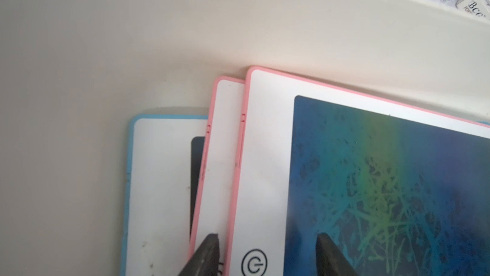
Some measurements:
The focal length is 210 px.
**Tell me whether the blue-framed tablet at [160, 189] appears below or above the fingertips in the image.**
above

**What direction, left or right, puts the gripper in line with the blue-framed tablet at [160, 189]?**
left

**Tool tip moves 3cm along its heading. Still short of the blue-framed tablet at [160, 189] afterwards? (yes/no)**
no

